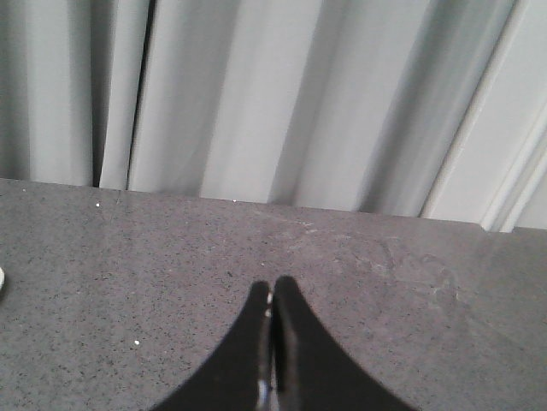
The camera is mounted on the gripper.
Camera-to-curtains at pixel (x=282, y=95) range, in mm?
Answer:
653mm
